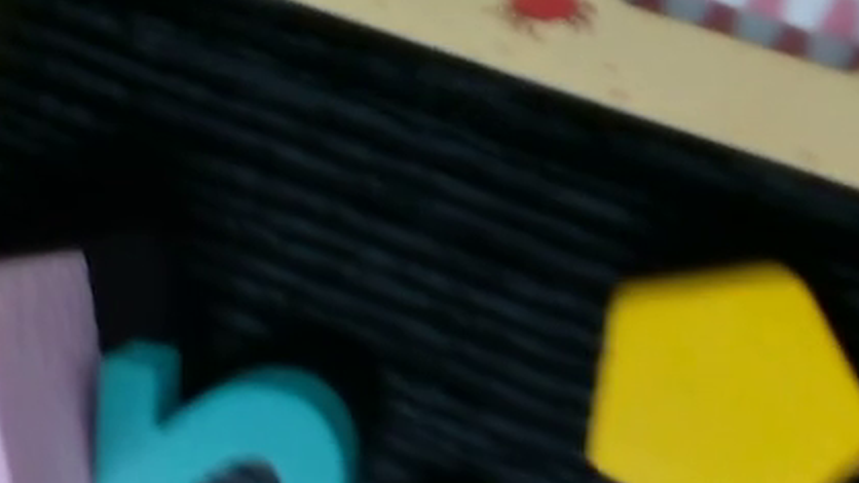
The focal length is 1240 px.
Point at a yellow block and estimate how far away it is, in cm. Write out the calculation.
Position in the image: (738, 420)
Edges: (622, 482), (818, 312)
Size in the image = sqrt((818 - 622)**2 + (482 - 312)**2) = 259 px
Physical size ~ 2.9 cm
Depth = focal length * physical size / size in the image = 1240 * 2.9 / 259 = 13.9 cm
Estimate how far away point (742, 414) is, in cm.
13.8
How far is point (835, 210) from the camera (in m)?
0.141
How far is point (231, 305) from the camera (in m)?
0.161
